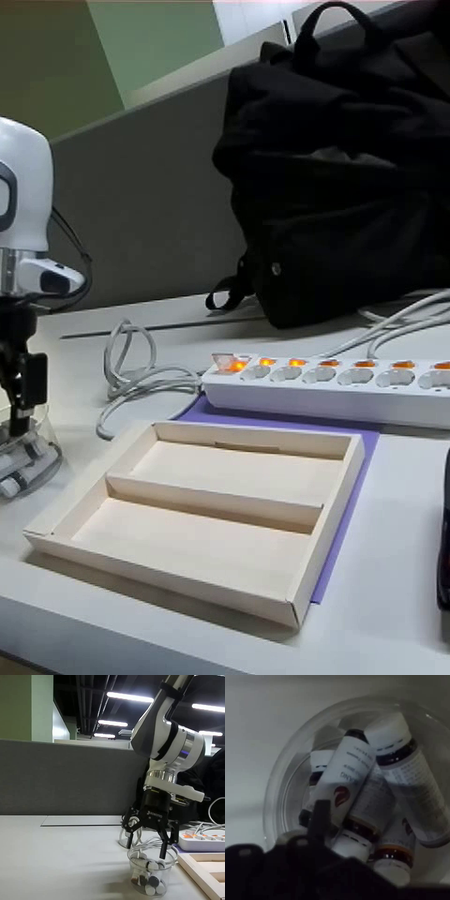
Of the spot at pixel (291, 803) and the spot at pixel (359, 845), the camera is farther from the spot at pixel (291, 803).
The camera sees the spot at pixel (386, 707) at a depth of 24 cm.
Of the spot at pixel (236, 769) and the spot at pixel (337, 827), the camera is farther from the spot at pixel (236, 769).
The z-distance from the camera to the spot at pixel (345, 876) is 9 cm.
The camera sees the spot at pixel (331, 685) at a depth of 23 cm.
The straight-line distance between the spot at pixel (345, 876) and the spot at pixel (236, 769) is 15 cm.
The 3D distance between the spot at pixel (331, 685) and the spot at pixel (337, 827) comes to 11 cm.
